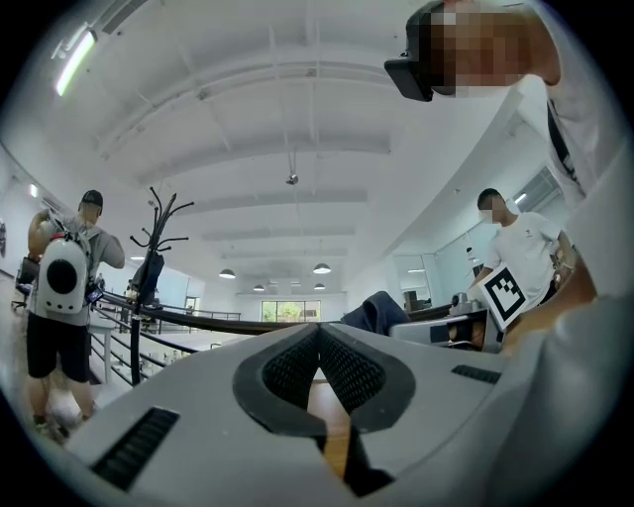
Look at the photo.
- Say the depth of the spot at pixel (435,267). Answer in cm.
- About 454.9 cm.
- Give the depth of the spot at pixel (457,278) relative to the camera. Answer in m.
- About 3.637 m.
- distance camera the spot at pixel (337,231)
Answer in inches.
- About 240.9 in.
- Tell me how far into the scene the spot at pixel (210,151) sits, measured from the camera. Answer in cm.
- About 256.8 cm.
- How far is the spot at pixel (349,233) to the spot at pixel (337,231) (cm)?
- About 50.5 cm.
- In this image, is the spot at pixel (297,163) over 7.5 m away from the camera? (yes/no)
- No.
